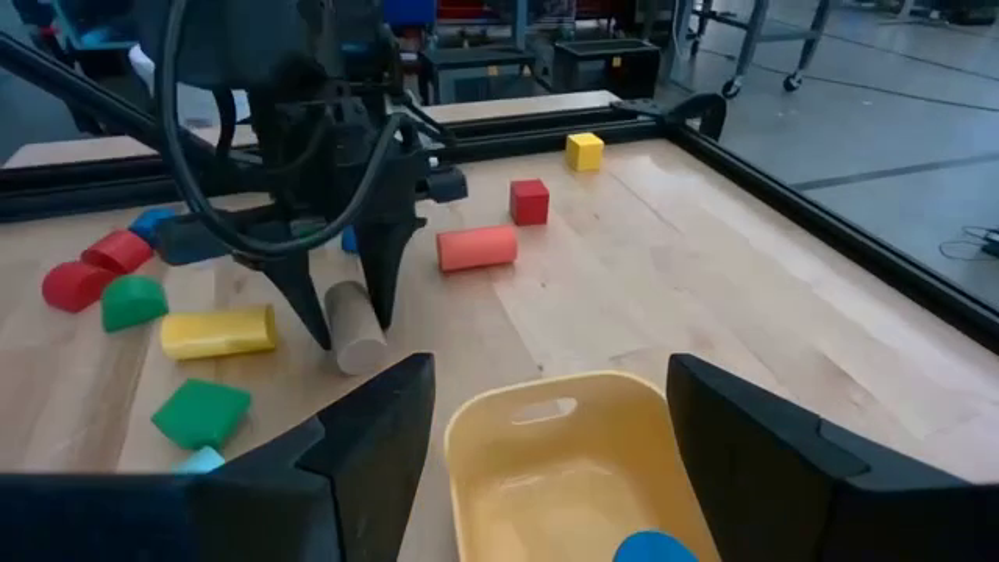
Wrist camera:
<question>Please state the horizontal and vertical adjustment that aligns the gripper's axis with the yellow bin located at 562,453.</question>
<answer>right 0.019 m, down 0.117 m</answer>
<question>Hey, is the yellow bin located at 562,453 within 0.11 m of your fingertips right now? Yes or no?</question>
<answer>no</answer>
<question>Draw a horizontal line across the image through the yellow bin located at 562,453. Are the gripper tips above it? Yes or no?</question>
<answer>yes</answer>
